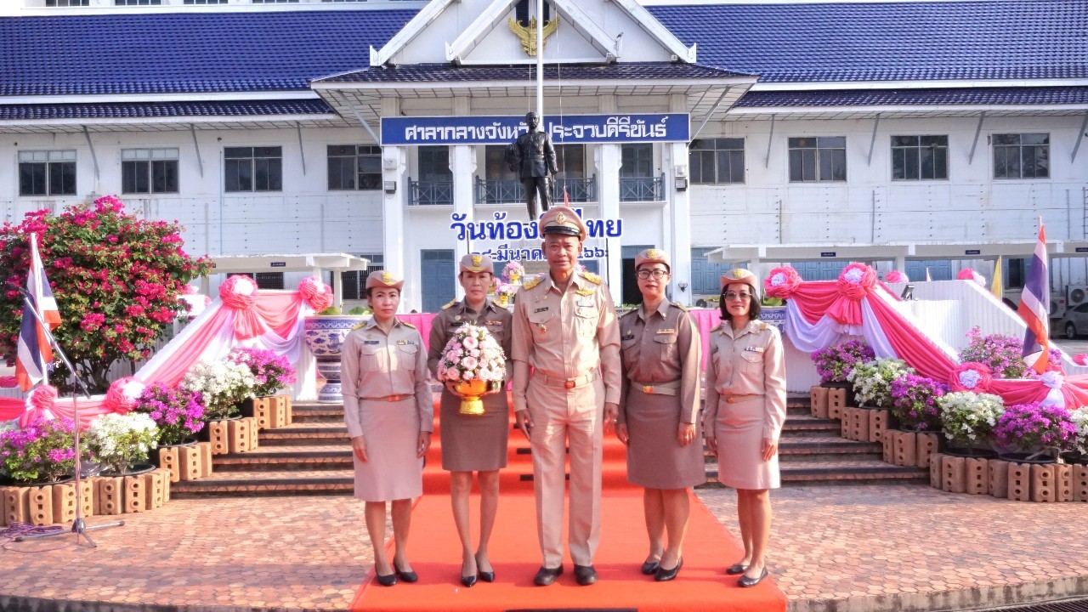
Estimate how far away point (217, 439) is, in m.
8.406
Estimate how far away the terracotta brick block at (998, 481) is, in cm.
747.3
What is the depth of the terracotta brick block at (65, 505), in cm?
703.1
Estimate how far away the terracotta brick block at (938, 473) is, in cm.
787.7
